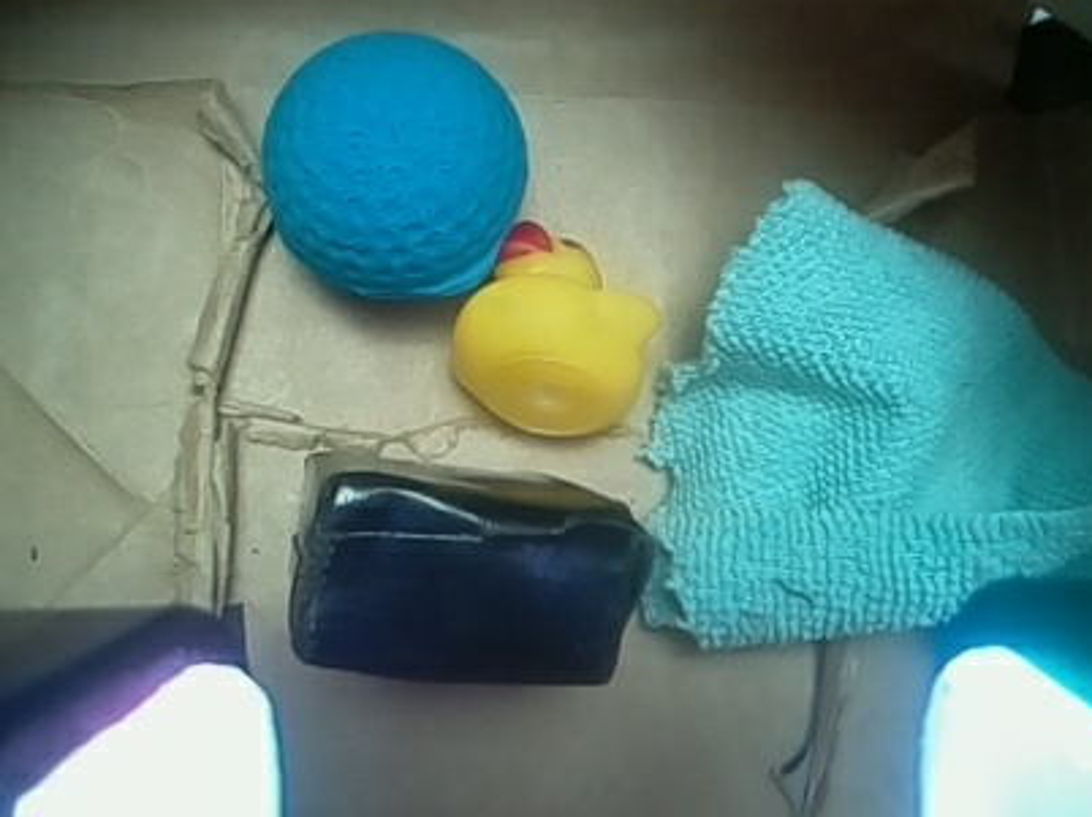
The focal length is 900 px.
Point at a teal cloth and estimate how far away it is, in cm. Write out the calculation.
Pixel: (876, 446)
Opposite edges: (827, 637), (1015, 307)
Size in pixels = sqrt((1015 - 827)**2 + (637 - 307)**2) = 380 px
Real size ~ 6.5 cm
Depth = focal length * real size / size in pixels = 900 * 6.5 / 380 = 15.4 cm
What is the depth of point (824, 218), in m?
0.140
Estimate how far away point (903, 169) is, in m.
0.157
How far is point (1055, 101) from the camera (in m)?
0.164
